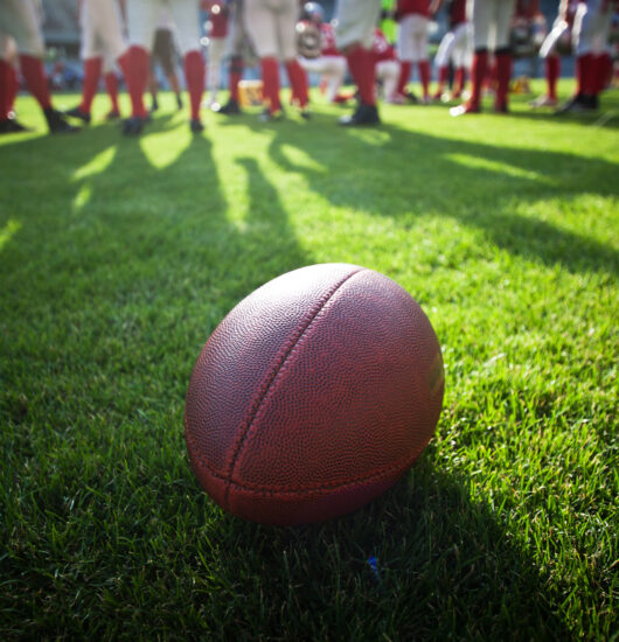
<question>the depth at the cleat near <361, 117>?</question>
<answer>It's 343.3cm away.</answer>
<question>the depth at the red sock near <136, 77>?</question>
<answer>It's 296.2cm away.</answer>
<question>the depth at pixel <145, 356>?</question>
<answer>It's 134.7cm away.</answer>
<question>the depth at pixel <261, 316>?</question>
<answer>It's 109.4cm away.</answer>
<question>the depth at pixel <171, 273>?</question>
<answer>It's 160.2cm away.</answer>
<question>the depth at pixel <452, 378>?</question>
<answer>It's 127.6cm away.</answer>
